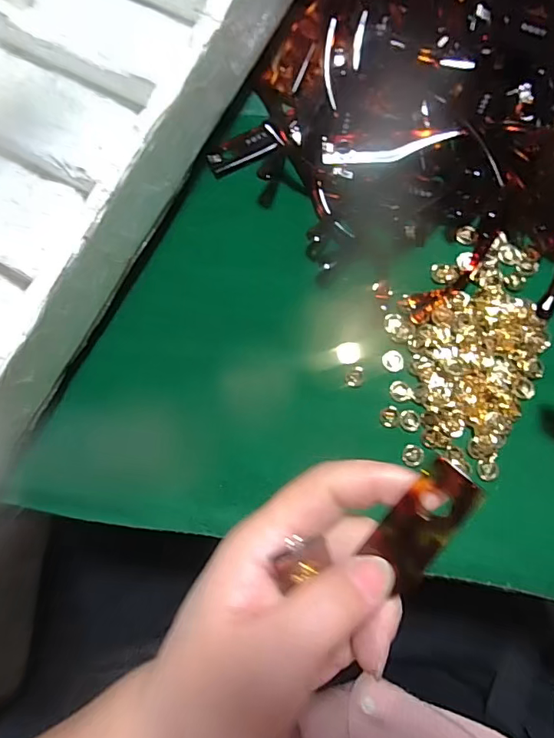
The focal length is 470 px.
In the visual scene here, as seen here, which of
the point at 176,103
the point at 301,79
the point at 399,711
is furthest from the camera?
the point at 301,79

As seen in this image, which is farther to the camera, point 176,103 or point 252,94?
point 252,94

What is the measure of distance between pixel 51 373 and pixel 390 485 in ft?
0.701

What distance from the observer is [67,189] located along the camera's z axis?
315 mm

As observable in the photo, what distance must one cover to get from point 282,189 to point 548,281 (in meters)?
0.175

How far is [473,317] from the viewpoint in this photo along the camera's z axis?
0.919ft

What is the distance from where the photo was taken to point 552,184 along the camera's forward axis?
0.283 m

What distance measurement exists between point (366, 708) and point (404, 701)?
0.088 ft

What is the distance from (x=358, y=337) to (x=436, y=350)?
4.7 cm

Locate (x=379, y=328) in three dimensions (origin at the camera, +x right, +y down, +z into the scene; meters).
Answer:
(0.063, -0.025, 0.289)

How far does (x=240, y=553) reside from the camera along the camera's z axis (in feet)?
0.549

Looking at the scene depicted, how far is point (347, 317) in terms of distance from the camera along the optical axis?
0.966 ft

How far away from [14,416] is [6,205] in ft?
0.479

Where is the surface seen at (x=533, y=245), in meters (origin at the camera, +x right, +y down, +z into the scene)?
(0.155, -0.075, 0.285)

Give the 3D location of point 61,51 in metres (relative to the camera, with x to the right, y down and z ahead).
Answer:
(-0.139, -0.205, 0.304)

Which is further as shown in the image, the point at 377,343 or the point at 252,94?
the point at 252,94

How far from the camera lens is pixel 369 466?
172mm

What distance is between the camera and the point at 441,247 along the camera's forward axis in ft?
0.960

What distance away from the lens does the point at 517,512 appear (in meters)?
0.267

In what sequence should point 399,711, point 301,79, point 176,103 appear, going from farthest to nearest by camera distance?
point 301,79 > point 399,711 > point 176,103

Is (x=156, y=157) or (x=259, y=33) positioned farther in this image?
(x=259, y=33)

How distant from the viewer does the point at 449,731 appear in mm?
281
